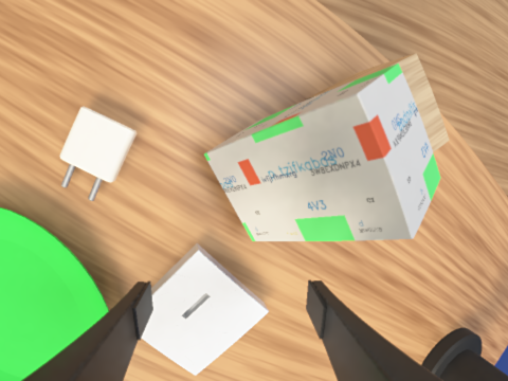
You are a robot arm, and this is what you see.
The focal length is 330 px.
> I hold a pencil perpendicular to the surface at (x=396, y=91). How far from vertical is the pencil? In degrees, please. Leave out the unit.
29
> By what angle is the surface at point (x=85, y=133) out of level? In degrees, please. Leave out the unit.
0
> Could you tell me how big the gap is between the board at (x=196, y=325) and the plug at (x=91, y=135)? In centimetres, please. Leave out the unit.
6.5
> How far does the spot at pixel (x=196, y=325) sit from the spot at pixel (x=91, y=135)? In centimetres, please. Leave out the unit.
13.5
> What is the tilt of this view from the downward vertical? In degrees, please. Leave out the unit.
16
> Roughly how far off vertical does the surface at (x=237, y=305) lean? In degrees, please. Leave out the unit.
90
